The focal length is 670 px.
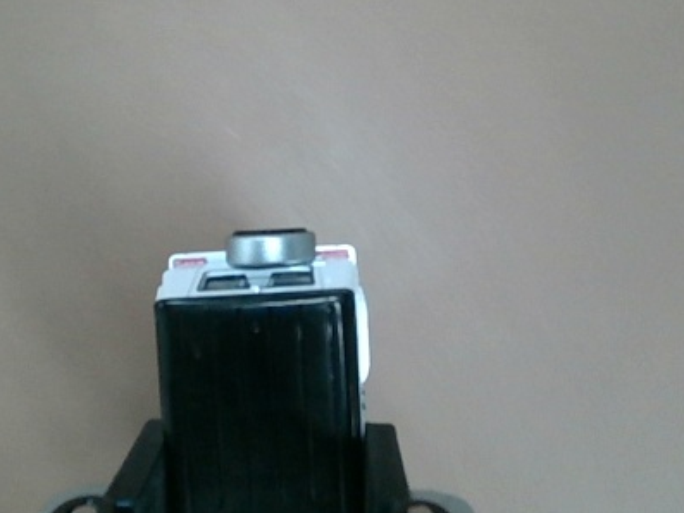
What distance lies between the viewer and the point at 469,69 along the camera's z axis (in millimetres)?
337

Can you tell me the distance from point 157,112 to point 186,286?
0.647 ft

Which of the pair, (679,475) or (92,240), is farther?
(679,475)

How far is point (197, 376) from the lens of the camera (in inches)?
5.66

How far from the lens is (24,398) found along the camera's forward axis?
323 millimetres

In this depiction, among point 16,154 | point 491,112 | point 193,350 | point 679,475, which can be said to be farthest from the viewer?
point 679,475

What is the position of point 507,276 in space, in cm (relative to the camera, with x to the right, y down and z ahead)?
(8.5, 1.0, 34.7)

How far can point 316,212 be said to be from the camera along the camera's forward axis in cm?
33.3

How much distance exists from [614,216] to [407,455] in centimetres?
16.4

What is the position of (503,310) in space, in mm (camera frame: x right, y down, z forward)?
(83, 28, 348)

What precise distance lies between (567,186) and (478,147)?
52 millimetres

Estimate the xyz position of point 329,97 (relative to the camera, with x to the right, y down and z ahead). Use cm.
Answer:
(-0.6, -8.0, 33.0)

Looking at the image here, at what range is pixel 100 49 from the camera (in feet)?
1.037

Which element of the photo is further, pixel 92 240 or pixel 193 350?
pixel 92 240

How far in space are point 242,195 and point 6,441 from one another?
0.167 metres

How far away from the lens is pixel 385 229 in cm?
33.8

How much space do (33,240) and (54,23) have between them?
0.106m

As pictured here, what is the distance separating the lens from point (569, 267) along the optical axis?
1.150 ft

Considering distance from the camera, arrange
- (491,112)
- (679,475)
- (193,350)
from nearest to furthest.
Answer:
(193,350) → (491,112) → (679,475)

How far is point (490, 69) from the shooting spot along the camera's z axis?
1.111 feet

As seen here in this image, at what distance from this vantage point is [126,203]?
322 millimetres

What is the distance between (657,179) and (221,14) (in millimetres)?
241

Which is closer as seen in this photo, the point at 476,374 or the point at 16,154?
the point at 16,154
